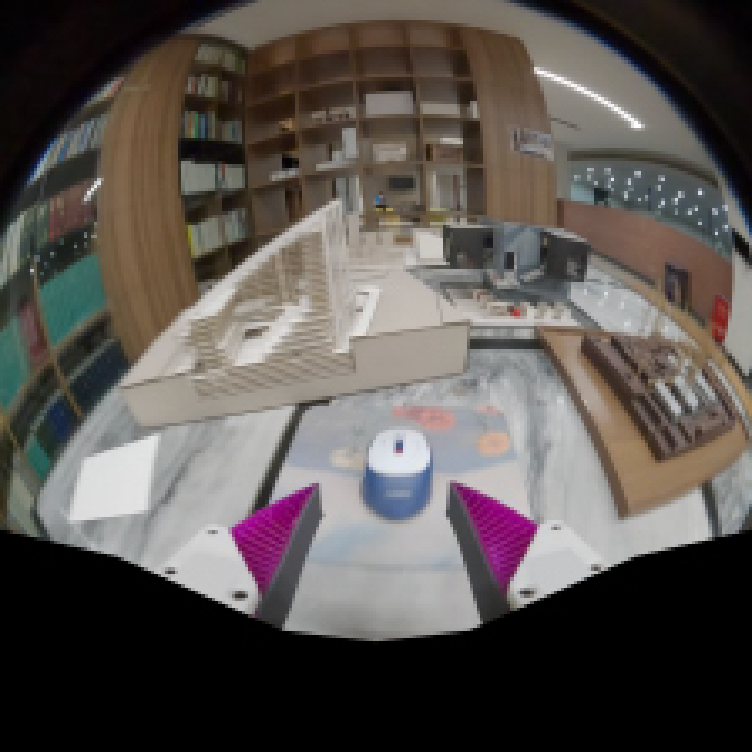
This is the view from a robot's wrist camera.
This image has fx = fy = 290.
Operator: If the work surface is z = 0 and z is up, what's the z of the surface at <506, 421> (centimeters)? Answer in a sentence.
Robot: Its height is 0.0 cm.
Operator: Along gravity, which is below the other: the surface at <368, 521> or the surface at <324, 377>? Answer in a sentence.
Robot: The surface at <368, 521> is lower.
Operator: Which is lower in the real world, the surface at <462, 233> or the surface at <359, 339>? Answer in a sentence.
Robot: It's the surface at <359, 339>.
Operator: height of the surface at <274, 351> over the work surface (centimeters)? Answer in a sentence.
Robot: Its height is 8.4 cm.
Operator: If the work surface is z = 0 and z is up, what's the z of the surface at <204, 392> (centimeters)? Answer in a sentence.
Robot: Its height is 4.8 cm.
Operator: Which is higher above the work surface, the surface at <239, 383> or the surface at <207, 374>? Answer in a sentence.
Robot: The surface at <207, 374> is higher.
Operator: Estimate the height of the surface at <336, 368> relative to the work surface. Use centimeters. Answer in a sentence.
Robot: Its height is 4.6 cm.
